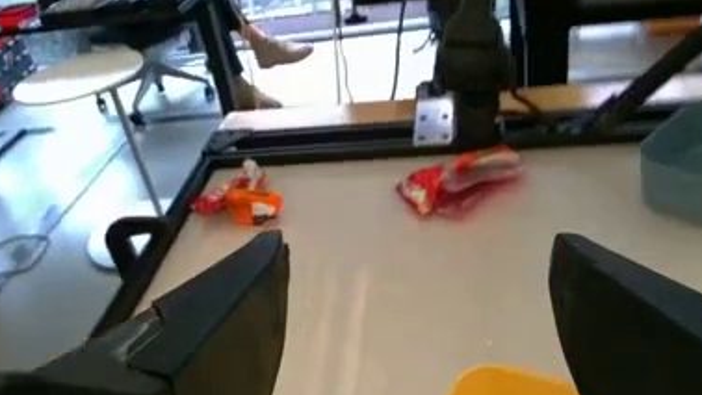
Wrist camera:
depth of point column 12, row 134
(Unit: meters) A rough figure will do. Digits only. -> 3.39
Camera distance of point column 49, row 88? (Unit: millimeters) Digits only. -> 1939
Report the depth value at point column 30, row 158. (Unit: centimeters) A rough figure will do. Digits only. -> 312
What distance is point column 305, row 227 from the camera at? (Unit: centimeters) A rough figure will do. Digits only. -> 69
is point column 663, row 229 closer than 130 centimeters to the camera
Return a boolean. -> true
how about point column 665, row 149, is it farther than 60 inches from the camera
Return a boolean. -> false
